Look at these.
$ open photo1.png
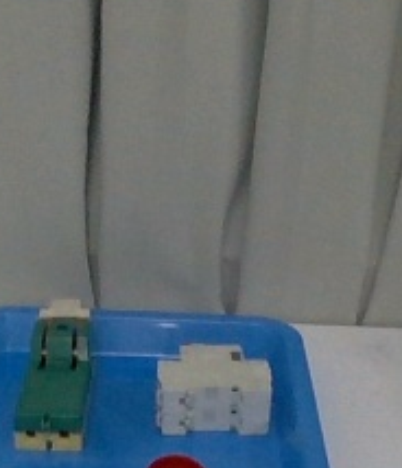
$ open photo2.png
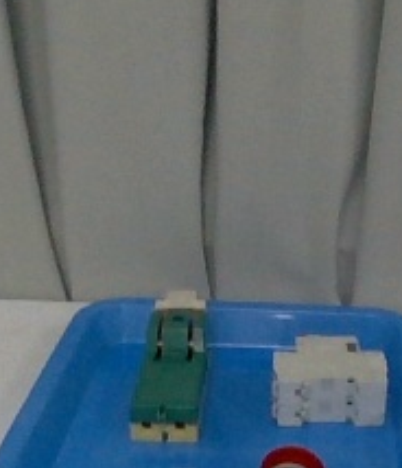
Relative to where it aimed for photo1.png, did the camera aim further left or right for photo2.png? Left
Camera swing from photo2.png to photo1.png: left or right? Right
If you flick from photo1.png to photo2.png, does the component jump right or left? Right
